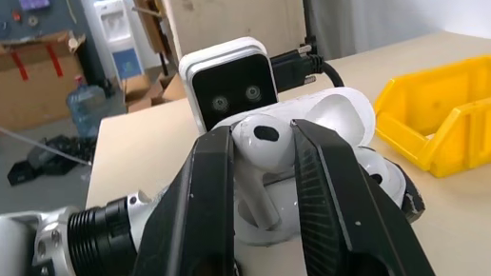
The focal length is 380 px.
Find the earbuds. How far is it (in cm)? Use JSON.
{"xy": [265, 135], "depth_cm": 9.6}
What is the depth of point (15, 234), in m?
0.217
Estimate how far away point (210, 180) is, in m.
0.070
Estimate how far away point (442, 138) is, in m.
0.343
